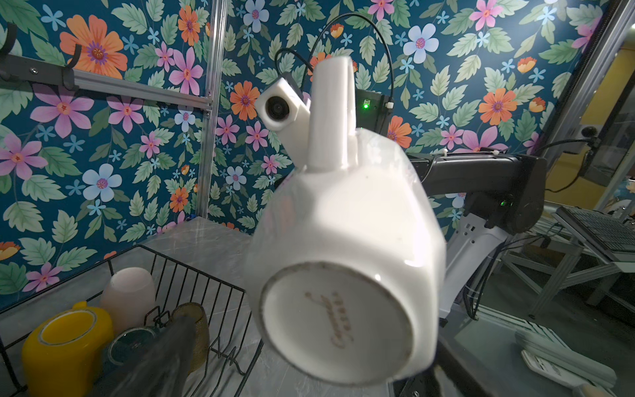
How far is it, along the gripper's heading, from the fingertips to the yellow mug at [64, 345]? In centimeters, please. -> 10.5
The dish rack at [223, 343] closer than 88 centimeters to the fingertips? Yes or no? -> yes
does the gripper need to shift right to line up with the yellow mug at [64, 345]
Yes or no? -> no
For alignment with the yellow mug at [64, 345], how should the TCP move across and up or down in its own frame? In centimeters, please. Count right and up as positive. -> -28.3, -17.3
